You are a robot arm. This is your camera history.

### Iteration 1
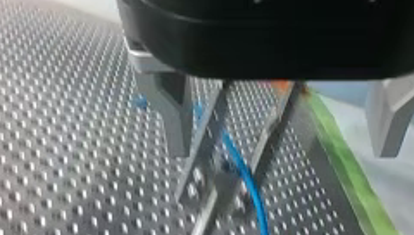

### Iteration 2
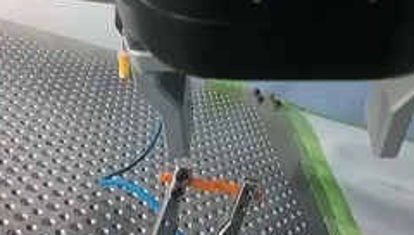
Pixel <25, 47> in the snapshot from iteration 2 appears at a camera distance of 72 centimeters.
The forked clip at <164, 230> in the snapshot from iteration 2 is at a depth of 19 centimeters.
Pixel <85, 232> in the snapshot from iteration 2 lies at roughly 41 centimeters from the camera.
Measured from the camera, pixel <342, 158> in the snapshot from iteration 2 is 71 centimeters away.
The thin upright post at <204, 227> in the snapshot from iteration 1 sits 21 centimeters from the camera.
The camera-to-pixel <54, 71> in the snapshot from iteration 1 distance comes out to 56 centimeters.
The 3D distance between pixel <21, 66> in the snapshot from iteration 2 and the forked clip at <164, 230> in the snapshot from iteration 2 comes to 52 centimeters.
